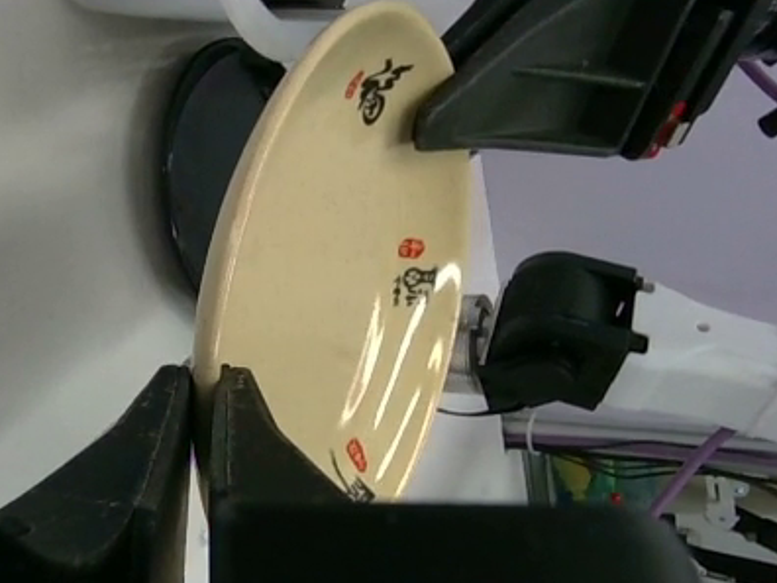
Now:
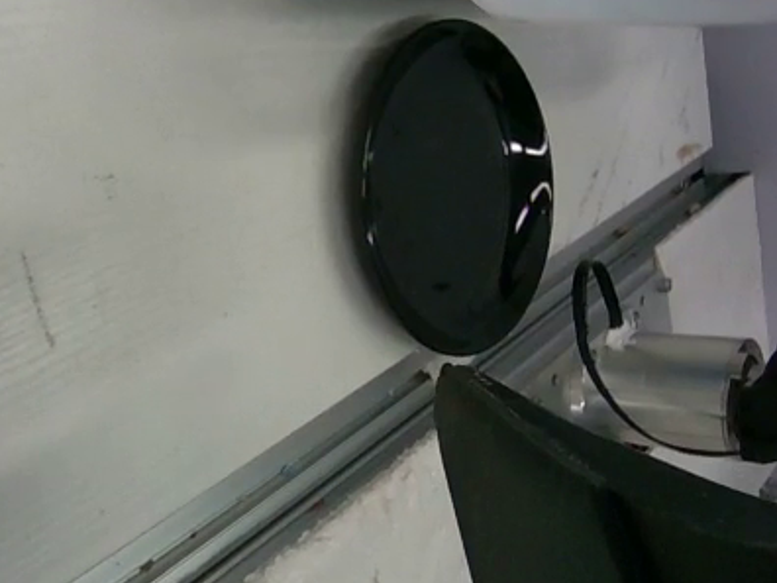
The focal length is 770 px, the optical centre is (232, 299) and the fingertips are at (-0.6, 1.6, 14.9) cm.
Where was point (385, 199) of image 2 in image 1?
[184, 202]
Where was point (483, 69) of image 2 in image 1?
[260, 82]
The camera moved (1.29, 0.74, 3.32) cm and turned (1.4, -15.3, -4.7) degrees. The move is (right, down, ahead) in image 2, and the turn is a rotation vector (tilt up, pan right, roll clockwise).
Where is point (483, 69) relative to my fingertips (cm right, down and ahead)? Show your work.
Match in image 1: (260, 82)
Lens distortion: small
Without the rotation = (260, 82) rotated by (-1.4, 15.3, 4.7) degrees = (490, 104)
Parallax in y = 104 - 69 = 35 px
Pixels from centre = 104 - 299 = -195 px
Depth = (focal length * move down - pixels from centre * move ahead) / parallax = (770 * 0.74 - (-195) * 3.32) / 35 = (569.8 - (-647.4)) / 35 = 1217.2 / 35 = 34.8 cm
Right of the camera = (x - centre x) * depth / focal length = (483 - 232) * 34.8 / 770 = 11.3 cm
Down from the camera = (y - centre y) * depth / focal length = (69 - 299) * 34.8 / 770 = -10.4 cm
Offset = (right, down, depth) - fingertips = (11.3, -10.4, 34.8) - (-0.6, 1.6, 14.9) = (11.9, -12.0, 19.9) cm
Between the fingers? no
